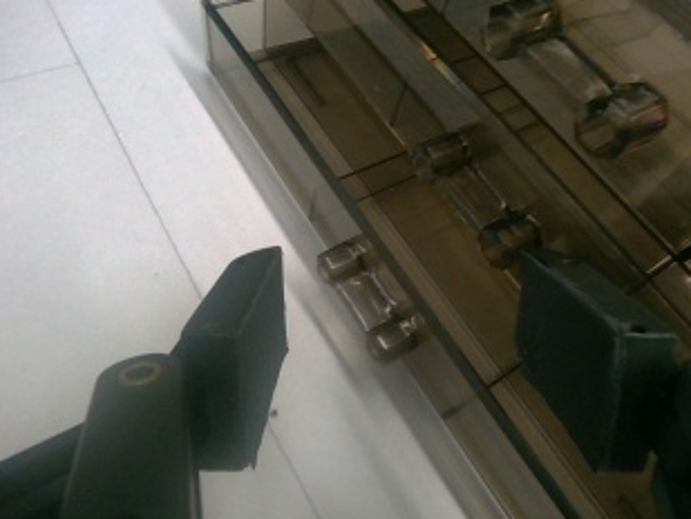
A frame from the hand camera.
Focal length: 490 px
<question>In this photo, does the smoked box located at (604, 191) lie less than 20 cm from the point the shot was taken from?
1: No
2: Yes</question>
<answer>2</answer>
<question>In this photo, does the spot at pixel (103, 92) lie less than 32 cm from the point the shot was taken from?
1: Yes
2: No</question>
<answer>1</answer>
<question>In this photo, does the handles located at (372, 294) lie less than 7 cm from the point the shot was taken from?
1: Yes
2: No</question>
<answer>2</answer>
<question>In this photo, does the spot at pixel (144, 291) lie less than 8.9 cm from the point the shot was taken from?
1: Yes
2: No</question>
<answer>2</answer>
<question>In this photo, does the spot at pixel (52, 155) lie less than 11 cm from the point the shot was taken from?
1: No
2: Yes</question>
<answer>1</answer>
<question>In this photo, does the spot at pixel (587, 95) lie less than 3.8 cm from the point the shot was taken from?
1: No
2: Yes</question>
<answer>1</answer>
